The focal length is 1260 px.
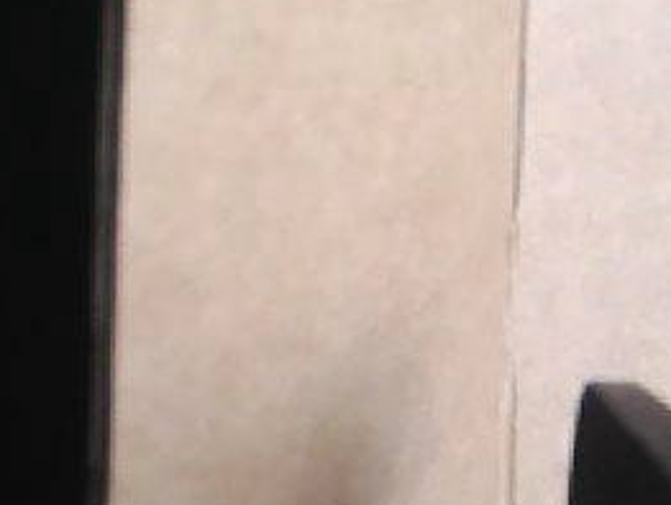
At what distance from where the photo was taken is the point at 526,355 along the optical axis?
18.9 cm

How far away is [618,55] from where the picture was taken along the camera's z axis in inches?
7.44

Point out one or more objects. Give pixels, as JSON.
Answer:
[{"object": "board", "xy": [306, 114]}]

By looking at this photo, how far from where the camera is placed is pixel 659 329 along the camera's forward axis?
212 millimetres

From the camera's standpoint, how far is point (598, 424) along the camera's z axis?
0.114 metres

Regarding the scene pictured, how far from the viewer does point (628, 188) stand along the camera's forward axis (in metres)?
0.198
